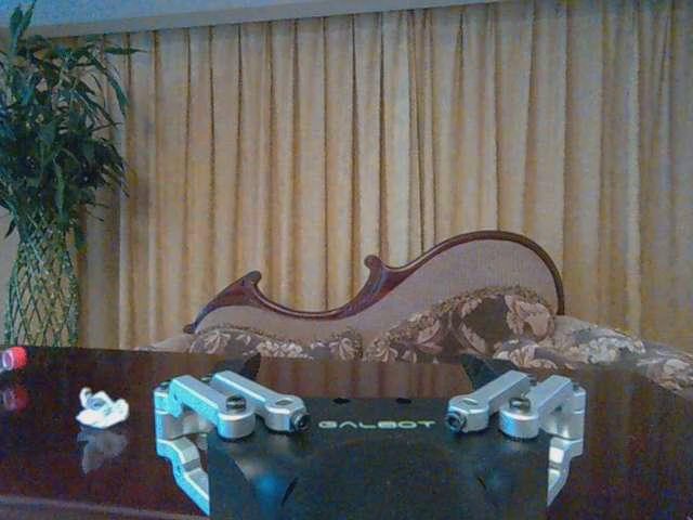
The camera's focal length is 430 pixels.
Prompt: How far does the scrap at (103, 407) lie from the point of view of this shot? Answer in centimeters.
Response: About 46.0 cm from the camera.

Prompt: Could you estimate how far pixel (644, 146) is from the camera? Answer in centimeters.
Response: Maybe 223.4 cm.

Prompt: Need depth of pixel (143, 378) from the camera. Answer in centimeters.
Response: 63.4 cm from the camera.

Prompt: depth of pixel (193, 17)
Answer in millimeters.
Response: Close to 2416 mm.

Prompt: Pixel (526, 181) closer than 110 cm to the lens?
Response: No

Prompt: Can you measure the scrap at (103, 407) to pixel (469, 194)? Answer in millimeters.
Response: Around 2231 mm, point to point.

